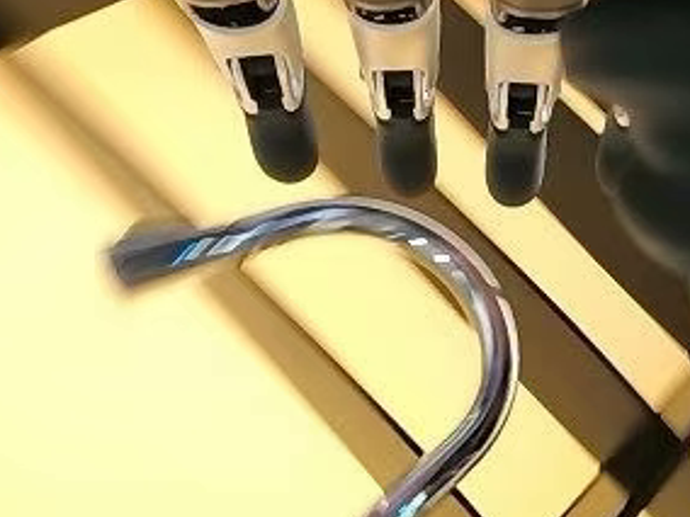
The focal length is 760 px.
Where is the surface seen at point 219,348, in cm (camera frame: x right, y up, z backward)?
(-10.0, -7.5, -63.9)

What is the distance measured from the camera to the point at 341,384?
63.3cm

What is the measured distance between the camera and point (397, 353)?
64.9cm

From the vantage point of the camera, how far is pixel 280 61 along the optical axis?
168mm

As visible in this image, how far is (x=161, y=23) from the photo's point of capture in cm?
78.6

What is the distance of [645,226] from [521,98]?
11.0cm

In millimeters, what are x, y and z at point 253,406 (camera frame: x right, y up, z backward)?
(-72, -120, -620)

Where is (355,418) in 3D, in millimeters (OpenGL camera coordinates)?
(9, -133, -622)

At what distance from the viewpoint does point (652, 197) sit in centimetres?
7.1

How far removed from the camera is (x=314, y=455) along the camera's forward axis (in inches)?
23.85

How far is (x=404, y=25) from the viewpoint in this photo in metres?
0.18

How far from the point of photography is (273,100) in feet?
0.60

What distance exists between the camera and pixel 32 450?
0.59 metres
